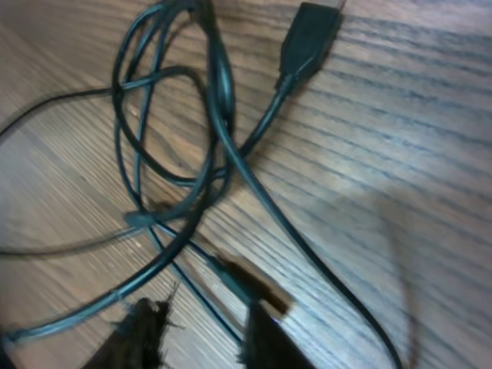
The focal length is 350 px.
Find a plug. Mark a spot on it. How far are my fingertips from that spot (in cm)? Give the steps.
Where the fingertips would meet: at (206, 317), depth ~ 9.5 cm
Plug: at (315, 25), depth ~ 13.5 cm
Ahead = object depth - fingertip depth = 13.5 - 9.5 = 4.0 cm
Right of the fingertips ~ 4.2 cm
Down from the fingertips ~ -9.9 cm
Distance = sqrt(ahead**2 + right**2 + down**2) = sqrt(4.0**2 + 4.2**2 + (-9.9)**2) = 11.5 cm
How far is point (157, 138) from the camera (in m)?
0.208
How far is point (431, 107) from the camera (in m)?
0.125
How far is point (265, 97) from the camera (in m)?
0.163
